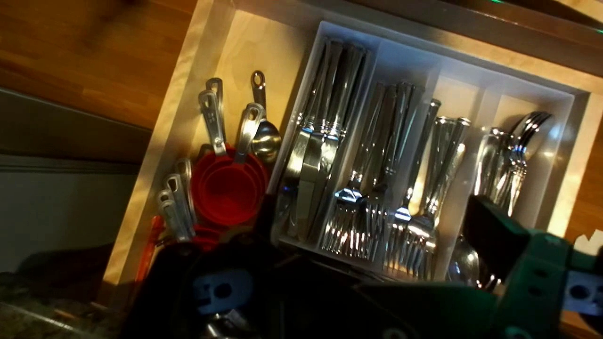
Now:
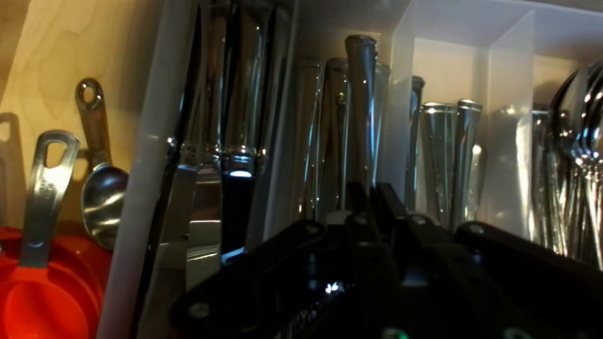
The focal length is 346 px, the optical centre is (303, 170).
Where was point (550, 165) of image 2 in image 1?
[499, 162]
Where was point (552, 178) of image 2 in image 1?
[498, 170]
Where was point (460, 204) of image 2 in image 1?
[444, 174]
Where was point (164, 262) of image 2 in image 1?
[289, 173]
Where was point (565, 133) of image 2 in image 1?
[509, 147]
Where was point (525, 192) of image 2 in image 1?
[477, 173]
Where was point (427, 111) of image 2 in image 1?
[439, 120]
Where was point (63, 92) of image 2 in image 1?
[244, 76]
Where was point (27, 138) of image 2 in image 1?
[225, 96]
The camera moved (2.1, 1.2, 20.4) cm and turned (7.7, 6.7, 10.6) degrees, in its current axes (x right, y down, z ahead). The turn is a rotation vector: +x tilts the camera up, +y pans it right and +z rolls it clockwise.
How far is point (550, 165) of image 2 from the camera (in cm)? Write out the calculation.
Same point in image 1: (499, 162)
Lens distortion: small
Corrected for the turn = (499, 162) rotated by (-7.7, -6.7, -10.6) degrees = (448, 177)
Shift in x = 448 - 550 = -102 px
Pixels from centre = 448 - 303 = 145 px
Depth = (focal length * move right - pixels from centre * move ahead) / shift = (346 * 2.1 - 145 * 20.4) / (-102) = (726.6 - 2958) / (-102) = -2231.4 / (-102) = 21.9 cm
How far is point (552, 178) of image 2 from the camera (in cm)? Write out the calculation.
Same point in image 1: (498, 170)
Lens distortion: small
Corrected for the turn = (498, 170) rotated by (-7.7, -6.7, -10.6) degrees = (449, 185)
Shift in x = 449 - 552 = -103 px
Pixels from centre = 449 - 303 = 146 px
Depth = (focal length * move right - pixels from centre * move ahead) / shift = (346 * 2.1 - 146 * 20.4) / (-103) = (726.6 - 2978.4) / (-103) = -2251.8 / (-103) = 21.9 cm
